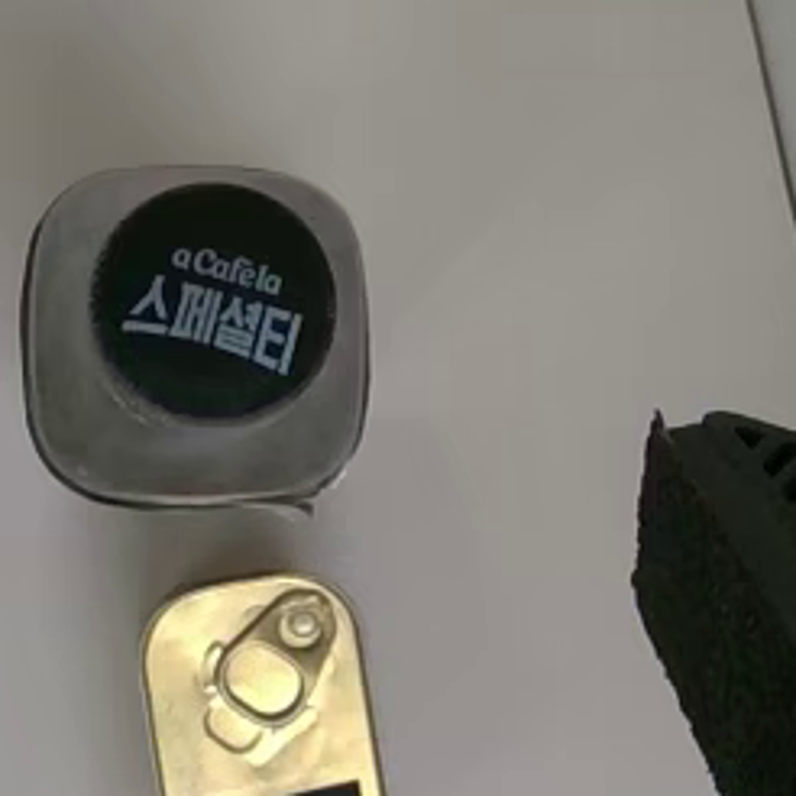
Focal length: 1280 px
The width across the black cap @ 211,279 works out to 4 centimeters.
